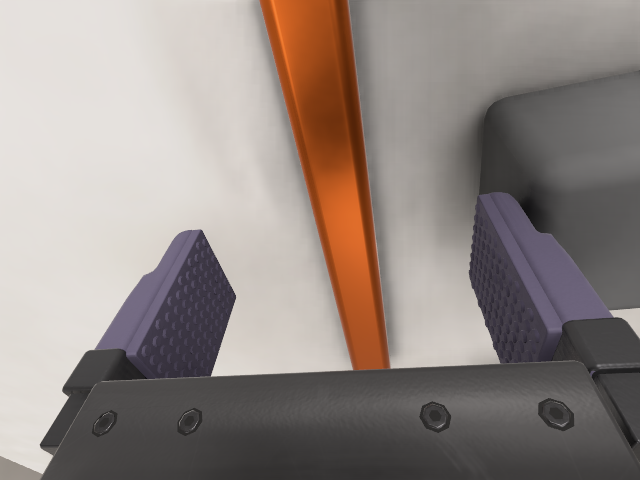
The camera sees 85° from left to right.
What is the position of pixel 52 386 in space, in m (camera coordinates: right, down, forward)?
(-0.261, 0.143, 0.341)

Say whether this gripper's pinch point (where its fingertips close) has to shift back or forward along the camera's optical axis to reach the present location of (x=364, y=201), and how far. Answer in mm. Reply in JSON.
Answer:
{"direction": "forward", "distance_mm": 23}

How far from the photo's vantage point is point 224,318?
5.35 inches

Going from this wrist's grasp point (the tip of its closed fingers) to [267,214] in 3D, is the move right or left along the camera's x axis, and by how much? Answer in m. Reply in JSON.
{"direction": "left", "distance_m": 0.035}

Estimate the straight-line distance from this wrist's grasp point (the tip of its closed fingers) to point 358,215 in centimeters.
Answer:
3.3

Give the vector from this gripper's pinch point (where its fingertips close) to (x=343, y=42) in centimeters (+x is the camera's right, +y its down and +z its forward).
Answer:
(0.1, -6.9, -1.7)

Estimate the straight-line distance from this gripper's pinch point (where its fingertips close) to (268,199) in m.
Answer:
0.06

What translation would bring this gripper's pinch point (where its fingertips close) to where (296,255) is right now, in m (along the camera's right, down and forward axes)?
(-0.021, 0.004, 0.072)

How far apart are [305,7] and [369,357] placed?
20.3cm

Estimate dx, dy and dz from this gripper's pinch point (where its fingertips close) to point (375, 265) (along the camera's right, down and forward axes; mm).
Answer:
(22, 8, 51)

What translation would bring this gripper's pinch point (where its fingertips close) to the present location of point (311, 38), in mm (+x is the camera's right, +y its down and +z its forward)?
(-10, -70, -18)

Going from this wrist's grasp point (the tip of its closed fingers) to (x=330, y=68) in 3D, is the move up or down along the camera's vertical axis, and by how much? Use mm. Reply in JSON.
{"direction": "up", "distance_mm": 63}

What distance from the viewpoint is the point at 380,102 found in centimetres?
14.2

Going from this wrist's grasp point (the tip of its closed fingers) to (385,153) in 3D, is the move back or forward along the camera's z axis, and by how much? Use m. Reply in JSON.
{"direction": "forward", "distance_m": 0.026}

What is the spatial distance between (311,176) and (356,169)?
0.062ft

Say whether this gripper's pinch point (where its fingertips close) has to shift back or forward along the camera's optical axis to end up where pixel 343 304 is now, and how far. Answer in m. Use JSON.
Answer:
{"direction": "forward", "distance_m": 0.071}

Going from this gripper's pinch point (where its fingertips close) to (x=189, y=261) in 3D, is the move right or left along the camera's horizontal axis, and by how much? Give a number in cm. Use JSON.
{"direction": "left", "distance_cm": 5.0}

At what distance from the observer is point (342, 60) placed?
117mm

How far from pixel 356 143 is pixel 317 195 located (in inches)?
1.14

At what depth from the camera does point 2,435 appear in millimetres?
447
